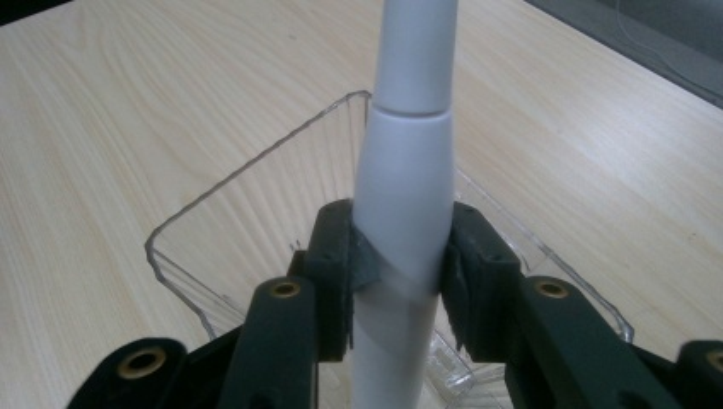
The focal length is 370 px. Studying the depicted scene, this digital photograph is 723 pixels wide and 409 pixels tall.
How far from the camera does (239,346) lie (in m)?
0.056

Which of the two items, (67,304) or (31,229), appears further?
(31,229)

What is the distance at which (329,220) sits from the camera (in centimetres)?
9.2

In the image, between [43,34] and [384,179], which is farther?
[43,34]

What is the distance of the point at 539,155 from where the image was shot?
10.38 inches

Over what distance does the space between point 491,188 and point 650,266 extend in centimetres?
10.3

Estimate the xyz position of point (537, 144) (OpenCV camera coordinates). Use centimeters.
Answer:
(13.0, -4.5, 26.9)

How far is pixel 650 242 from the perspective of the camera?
0.229m

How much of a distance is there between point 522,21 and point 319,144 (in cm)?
23.3

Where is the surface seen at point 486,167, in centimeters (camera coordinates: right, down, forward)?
(8.9, -2.6, 25.9)

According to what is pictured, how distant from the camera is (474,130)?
27.6 centimetres

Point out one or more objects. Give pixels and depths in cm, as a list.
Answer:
- open box [248,183]: 25.0 cm
- toothbrush [406,205]: 8.4 cm

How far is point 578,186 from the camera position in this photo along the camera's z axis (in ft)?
0.820

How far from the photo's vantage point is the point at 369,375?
4.66 inches

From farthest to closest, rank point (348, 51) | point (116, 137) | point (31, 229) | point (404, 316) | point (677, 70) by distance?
point (677, 70) > point (348, 51) > point (116, 137) > point (31, 229) > point (404, 316)

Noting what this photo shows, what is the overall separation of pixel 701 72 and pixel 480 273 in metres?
1.652

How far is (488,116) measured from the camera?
28.3 cm

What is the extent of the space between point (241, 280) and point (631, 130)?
29.7 centimetres
